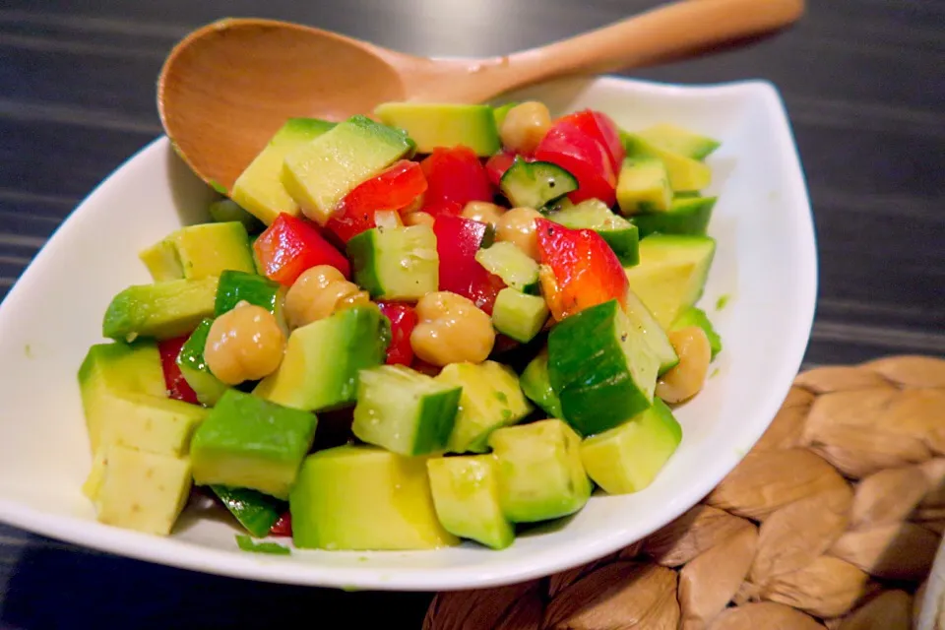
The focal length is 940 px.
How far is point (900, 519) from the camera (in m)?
0.177
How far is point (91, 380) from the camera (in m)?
0.158
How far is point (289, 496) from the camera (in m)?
0.147
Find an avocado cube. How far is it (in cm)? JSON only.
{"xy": [364, 503], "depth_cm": 14.5}
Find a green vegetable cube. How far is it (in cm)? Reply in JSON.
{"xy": [252, 444], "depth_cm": 13.9}
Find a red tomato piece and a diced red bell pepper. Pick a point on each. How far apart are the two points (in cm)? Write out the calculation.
Red tomato piece: at (377, 199), depth ≈ 16.8 cm
Diced red bell pepper: at (579, 269), depth ≈ 15.9 cm
Difference in the image plane ≈ 3.7 cm
Depth difference = 16.8 - 15.9 = 0.9 cm
Straight-line distance = √(difference in the image plane² + depth difference²) = √(3.7² + 0.9²) = 3.8 cm
